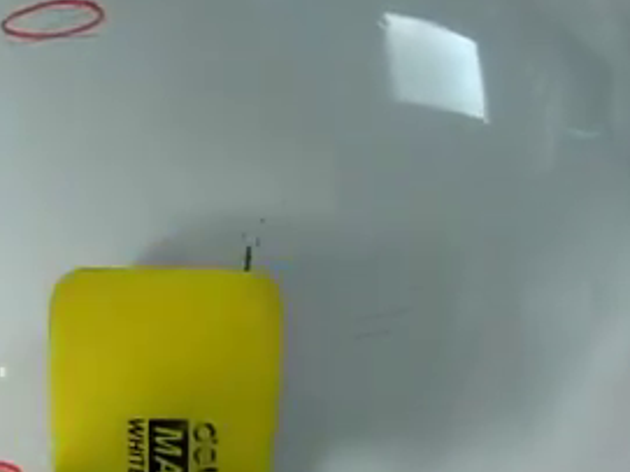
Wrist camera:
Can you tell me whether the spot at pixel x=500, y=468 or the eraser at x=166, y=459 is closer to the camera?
the eraser at x=166, y=459
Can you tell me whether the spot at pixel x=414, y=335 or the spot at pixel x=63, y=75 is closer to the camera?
the spot at pixel x=63, y=75
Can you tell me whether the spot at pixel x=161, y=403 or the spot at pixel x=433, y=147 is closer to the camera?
the spot at pixel x=161, y=403
